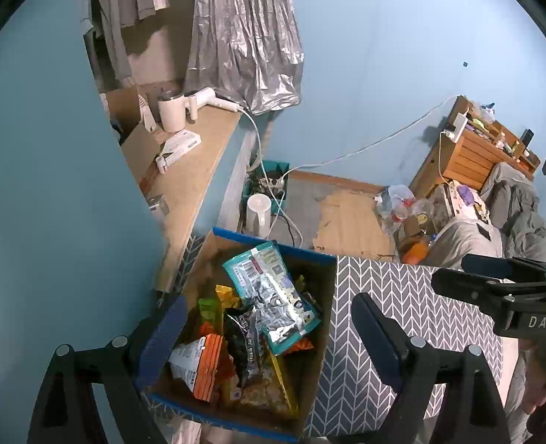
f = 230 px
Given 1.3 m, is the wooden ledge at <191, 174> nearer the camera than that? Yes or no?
Yes.
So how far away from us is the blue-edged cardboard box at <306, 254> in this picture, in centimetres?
36.6 cm.
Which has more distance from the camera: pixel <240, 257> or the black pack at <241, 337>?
Pixel <240, 257>.
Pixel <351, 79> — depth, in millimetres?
958 mm.
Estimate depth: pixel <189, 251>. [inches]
18.1 in.
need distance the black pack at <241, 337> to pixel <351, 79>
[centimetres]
121.8 cm.
